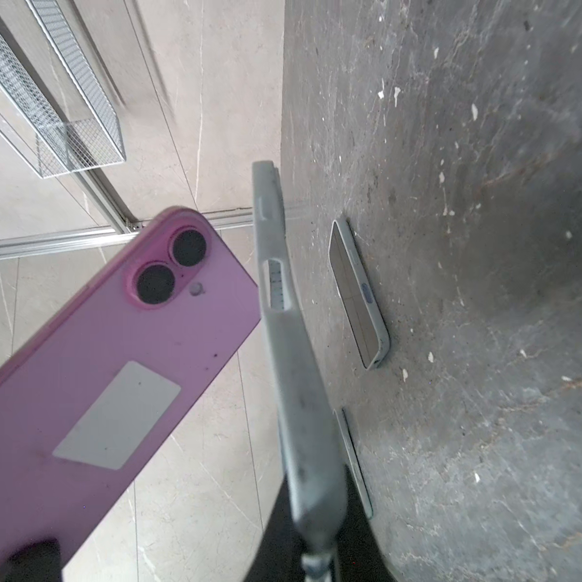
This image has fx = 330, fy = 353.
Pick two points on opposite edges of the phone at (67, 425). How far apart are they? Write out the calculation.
Real size ≈ 6.9 cm
Edge pixels: (6, 362), (127, 486)
Size in pixels = √((127 − 6)² + (486 − 362)²) = 173 px
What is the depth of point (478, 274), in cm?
16.7
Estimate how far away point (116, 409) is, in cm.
13.0
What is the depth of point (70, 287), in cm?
82.1
